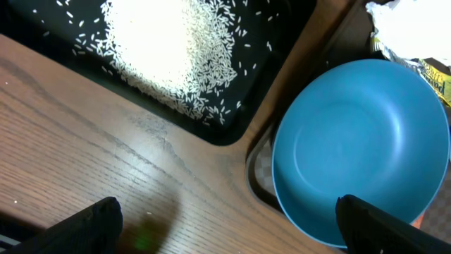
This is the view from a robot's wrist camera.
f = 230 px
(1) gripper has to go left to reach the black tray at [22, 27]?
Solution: yes
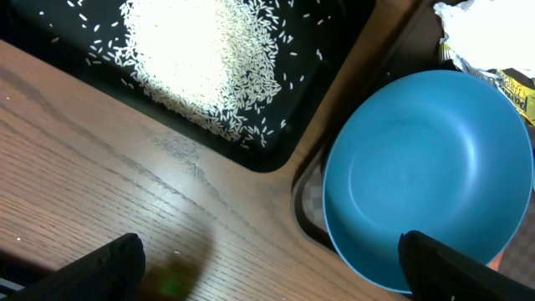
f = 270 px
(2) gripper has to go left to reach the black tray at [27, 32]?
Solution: yes
